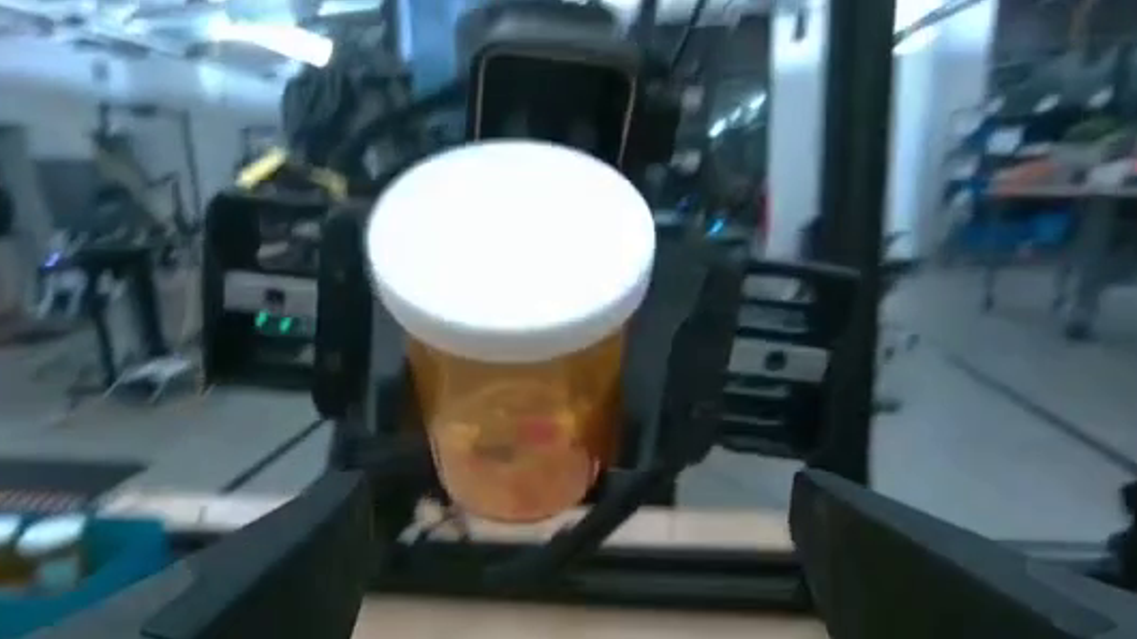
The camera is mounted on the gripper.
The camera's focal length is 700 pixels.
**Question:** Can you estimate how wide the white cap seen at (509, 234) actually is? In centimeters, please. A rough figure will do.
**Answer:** Approximately 5cm.

